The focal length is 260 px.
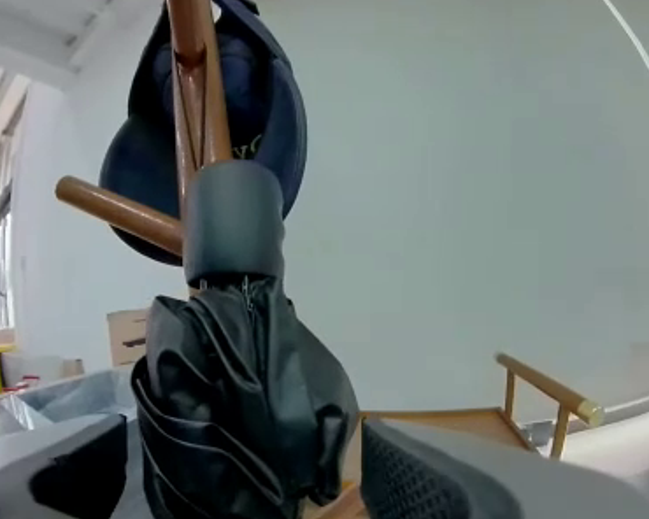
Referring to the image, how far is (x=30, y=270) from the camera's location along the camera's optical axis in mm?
1222

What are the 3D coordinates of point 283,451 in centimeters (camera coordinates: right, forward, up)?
(-0.9, 7.2, -6.1)

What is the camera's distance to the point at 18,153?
1474 millimetres

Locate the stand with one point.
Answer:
(190,32)

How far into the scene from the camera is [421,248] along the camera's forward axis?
0.92 meters

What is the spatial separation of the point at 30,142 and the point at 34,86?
0.96 meters

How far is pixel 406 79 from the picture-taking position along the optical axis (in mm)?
966

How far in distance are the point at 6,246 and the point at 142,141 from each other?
4.15 metres

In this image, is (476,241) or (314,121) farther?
(314,121)

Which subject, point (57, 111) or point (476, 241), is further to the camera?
point (57, 111)

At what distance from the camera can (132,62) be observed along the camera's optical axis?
1.06 metres

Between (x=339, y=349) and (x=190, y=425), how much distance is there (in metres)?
0.93

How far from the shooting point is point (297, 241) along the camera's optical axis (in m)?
1.01

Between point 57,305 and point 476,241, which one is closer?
point 476,241

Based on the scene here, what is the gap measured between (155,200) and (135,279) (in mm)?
1038

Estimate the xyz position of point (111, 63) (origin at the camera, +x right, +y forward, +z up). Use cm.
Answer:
(-120.2, 111.4, 131.0)

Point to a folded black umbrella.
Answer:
(230, 383)

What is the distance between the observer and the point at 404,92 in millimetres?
965

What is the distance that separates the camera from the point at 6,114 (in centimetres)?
197.7
